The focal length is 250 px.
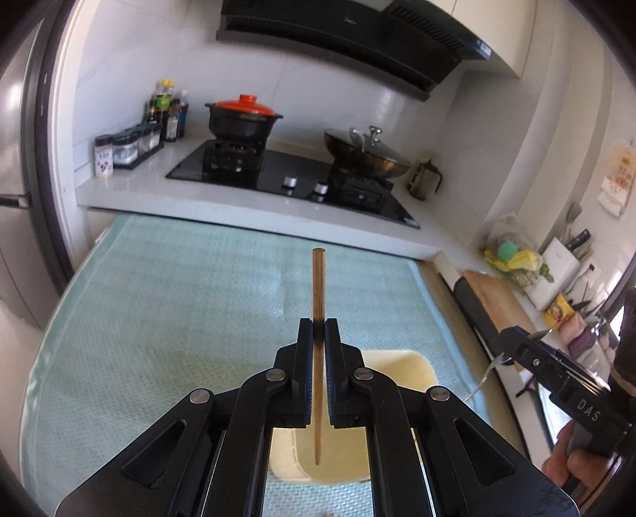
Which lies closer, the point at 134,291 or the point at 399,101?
the point at 134,291

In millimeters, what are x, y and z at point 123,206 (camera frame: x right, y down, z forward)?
(-454, -134, 436)

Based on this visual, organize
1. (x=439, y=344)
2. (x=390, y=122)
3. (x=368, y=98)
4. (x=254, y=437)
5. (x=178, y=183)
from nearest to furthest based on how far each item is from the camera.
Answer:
(x=254, y=437) → (x=439, y=344) → (x=178, y=183) → (x=368, y=98) → (x=390, y=122)

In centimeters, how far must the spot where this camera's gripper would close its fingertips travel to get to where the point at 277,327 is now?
26.1

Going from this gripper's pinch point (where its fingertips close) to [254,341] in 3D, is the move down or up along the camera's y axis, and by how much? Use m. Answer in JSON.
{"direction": "down", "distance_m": 0.080}

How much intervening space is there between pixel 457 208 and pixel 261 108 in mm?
815

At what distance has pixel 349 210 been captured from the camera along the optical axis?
66.0 cm

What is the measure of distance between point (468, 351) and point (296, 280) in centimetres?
41.8

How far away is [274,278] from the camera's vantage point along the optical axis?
0.457 meters

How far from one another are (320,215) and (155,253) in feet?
1.248

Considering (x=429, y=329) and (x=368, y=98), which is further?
(x=368, y=98)

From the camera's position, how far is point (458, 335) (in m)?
0.487

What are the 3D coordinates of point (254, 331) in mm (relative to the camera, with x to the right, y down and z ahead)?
(-93, 104, 356)

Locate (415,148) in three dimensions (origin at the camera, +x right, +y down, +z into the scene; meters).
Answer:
(0.478, -0.552, 1.026)

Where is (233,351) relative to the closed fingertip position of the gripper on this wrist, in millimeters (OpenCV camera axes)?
(-116, 90, 188)

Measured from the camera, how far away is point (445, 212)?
3.054 ft

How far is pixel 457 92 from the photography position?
83.0 cm

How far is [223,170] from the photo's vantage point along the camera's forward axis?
0.624m

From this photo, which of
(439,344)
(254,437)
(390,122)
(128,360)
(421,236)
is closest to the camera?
(254,437)

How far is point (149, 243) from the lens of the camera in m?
0.410

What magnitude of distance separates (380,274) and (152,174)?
0.643 meters

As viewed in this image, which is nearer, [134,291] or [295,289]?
[134,291]

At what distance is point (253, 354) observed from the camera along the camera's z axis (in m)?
0.325

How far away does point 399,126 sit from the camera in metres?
0.956

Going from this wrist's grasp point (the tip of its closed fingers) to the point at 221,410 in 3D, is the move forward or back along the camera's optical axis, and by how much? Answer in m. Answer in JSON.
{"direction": "back", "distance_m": 0.070}

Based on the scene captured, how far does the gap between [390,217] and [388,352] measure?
1.782 feet

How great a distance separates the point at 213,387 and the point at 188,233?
331 millimetres
